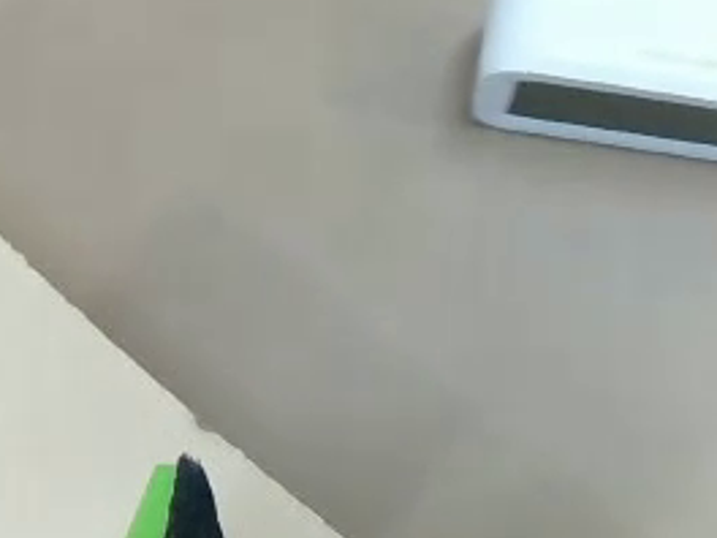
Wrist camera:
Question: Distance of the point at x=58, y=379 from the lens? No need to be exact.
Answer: 281 millimetres

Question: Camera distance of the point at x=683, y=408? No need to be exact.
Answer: 379 millimetres

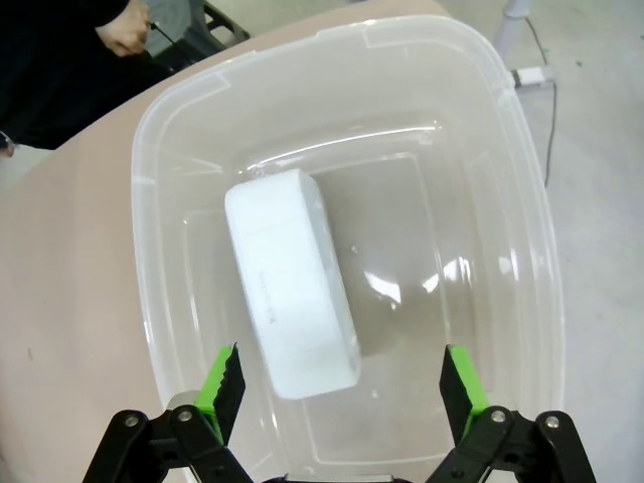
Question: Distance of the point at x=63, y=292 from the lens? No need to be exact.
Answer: 344 millimetres

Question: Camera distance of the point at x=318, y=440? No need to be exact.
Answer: 269 millimetres

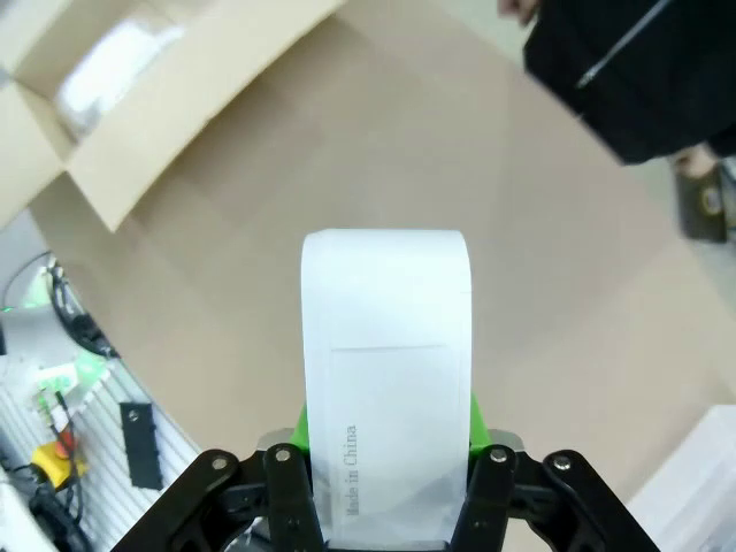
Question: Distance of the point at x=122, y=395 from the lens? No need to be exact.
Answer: 592 millimetres

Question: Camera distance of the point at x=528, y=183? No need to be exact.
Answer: 441 millimetres

